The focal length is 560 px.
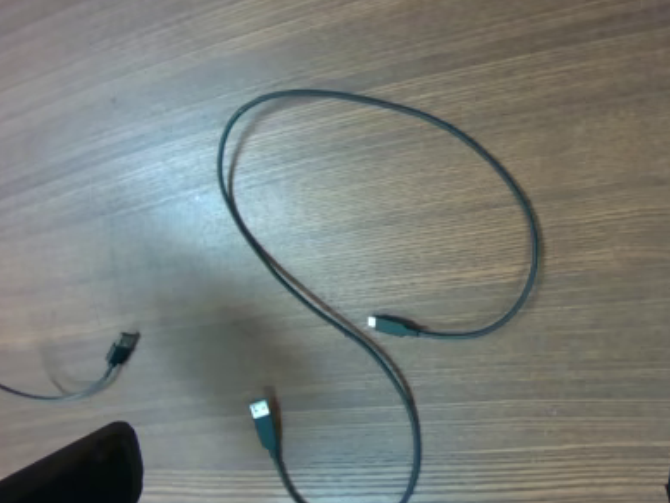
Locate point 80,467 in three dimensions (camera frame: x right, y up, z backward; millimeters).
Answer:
(-35, -30, -83)

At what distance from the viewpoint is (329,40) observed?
1.375 feet

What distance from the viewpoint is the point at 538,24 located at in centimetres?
35.8

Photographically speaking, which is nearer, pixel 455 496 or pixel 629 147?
pixel 629 147

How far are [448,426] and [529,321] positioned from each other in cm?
9.8

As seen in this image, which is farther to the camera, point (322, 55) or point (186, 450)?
point (186, 450)

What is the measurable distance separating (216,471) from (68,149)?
30.7 centimetres

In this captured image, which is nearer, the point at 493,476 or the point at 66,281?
the point at 493,476

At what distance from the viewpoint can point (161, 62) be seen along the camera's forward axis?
18.92 inches

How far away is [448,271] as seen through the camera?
0.39m

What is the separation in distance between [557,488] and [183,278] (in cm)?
33.2

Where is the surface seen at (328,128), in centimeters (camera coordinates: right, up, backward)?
(-0.4, 9.2, -42.4)

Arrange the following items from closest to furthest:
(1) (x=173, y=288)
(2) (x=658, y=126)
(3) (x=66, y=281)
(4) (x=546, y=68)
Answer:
(2) (x=658, y=126) < (4) (x=546, y=68) < (1) (x=173, y=288) < (3) (x=66, y=281)

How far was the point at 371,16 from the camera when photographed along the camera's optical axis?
0.41 metres

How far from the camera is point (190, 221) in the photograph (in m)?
0.48

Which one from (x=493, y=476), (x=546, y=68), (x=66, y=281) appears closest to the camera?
(x=546, y=68)

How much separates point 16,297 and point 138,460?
529mm

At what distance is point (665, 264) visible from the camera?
334mm

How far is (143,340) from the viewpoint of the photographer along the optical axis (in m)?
0.51

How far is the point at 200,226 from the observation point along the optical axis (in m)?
0.47

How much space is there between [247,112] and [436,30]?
16.0 centimetres

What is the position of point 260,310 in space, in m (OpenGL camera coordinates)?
(-0.056, -0.047, -0.456)

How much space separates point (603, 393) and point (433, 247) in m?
0.15
